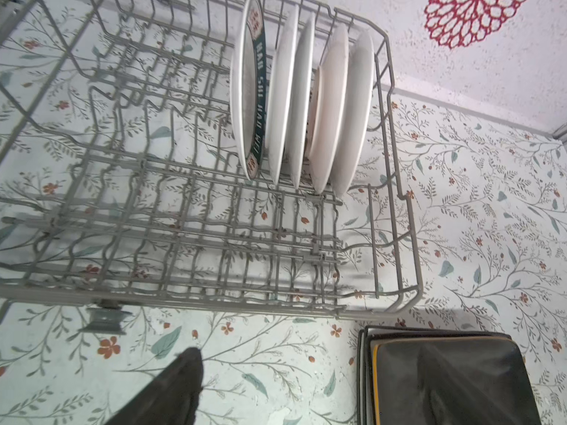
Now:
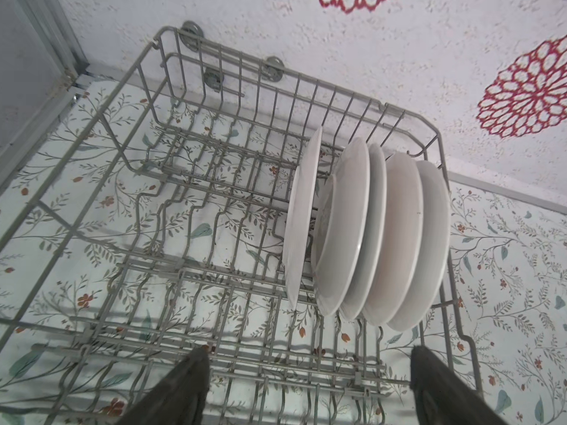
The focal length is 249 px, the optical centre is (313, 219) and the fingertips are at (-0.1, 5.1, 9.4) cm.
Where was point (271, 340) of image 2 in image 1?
[234, 222]
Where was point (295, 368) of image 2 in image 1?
[258, 241]
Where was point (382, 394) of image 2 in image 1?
[338, 262]
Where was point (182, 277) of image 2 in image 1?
[145, 170]
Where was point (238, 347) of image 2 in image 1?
[203, 226]
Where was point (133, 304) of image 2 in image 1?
[98, 191]
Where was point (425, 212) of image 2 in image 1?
[352, 71]
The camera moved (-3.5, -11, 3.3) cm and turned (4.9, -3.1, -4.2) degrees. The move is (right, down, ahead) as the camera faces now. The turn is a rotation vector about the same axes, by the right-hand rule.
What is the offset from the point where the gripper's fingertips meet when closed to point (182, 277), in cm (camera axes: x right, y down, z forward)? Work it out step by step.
In image 1: (145, 170)
Lens distortion: small
With the camera's turn undone = (145, 170) rotated by (-4.9, 3.1, 4.2) degrees = (169, 182)
Parallax in y = 182 - 277 = -95 px
Pixels from centre = 182 - 219 = -37 px
Depth = (focal length · move down - pixels from centre · move ahead) / parallax = (249 · (-11) - (-37) · 3.3) / (-95) = (-2739 - (-122.1)) / (-95) = -2616.9 / (-95) = 27.5 cm
Right of the camera ≈ -14.3 cm
Down from the camera ≈ 6.1 cm
Offset = (right, down, depth) - fingertips = (-14.3, 6.1, 27.5) - (-0.1, 5.1, 9.4) = (-14.2, 1.0, 18.1) cm
Is that point where the fingertips would close? no
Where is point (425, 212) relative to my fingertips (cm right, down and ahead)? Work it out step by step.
In image 1: (352, 71)
Lens distortion: small, but non-square pixels can throw off triangulation
Depth by eye ≈ 21.6 cm
Right of the camera = (x - centre x) · depth / focal length = (425 - 313) · 21.6 / 249 = 9.7 cm
Down from the camera = (y - centre y) · depth / focal length = (212 - 219) · 21.6 / 249 = -0.6 cm
Offset = (right, down, depth) - fingertips = (9.7, -0.6, 21.6) - (-0.1, 5.1, 9.4) = (9.8, -5.7, 12.2) cm
Is that point where the fingertips would close? no
